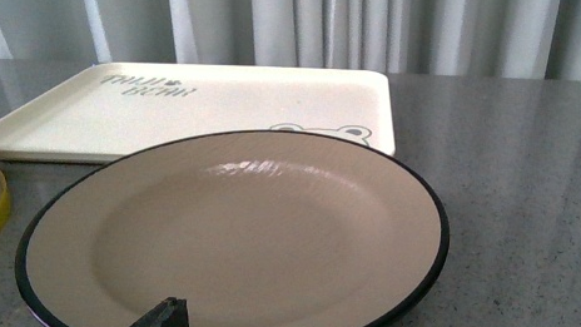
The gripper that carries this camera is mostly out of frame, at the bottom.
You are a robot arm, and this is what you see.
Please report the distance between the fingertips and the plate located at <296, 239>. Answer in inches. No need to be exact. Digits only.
8
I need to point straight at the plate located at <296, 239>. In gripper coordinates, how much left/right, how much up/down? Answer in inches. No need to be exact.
left: 1, down: 4
